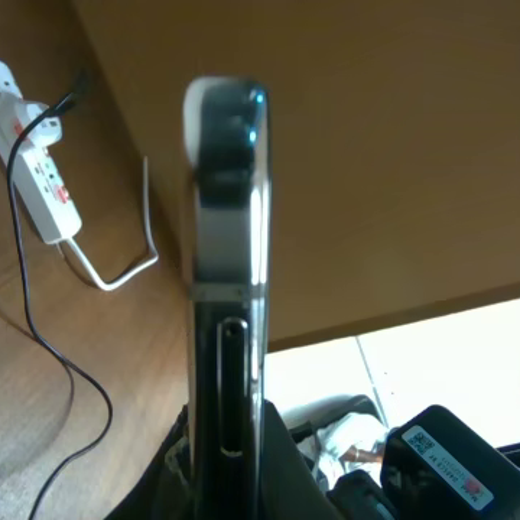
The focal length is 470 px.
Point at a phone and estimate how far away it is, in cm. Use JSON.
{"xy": [227, 223], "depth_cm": 6.0}
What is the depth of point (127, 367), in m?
0.613
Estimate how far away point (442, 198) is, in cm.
83.3
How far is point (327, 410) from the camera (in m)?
2.284
